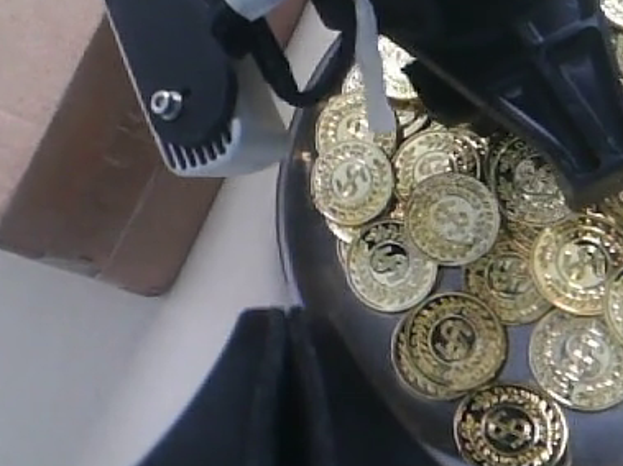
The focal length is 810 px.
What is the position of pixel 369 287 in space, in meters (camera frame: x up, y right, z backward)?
(-0.020, 0.021, -0.303)

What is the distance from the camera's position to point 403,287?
0.299m

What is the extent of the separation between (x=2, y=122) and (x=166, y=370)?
0.421 ft

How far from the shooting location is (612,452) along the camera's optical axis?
267 millimetres

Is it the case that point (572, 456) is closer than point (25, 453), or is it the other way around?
point (572, 456)

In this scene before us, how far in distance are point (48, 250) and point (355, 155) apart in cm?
11.8

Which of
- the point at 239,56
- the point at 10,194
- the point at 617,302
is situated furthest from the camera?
the point at 617,302

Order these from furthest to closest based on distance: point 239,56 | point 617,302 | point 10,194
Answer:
point 617,302 → point 10,194 → point 239,56

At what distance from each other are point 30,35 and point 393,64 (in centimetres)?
13.7

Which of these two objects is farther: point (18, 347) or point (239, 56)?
point (18, 347)

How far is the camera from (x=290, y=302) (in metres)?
0.324

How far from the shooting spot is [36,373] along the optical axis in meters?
0.367

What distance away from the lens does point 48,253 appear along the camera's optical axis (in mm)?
274

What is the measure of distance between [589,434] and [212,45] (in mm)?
177

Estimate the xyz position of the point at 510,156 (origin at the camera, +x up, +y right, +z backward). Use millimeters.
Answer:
(28, 72, -295)

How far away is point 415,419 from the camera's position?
11.39 inches

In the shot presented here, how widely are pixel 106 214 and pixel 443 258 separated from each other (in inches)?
4.82

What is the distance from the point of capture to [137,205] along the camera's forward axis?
30.1 cm

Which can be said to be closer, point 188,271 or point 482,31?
point 482,31

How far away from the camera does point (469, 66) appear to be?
207 mm

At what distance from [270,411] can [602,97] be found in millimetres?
145

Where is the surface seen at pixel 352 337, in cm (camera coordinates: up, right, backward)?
(-3.8, 1.5, -30.3)

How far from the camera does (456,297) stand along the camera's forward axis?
0.962ft
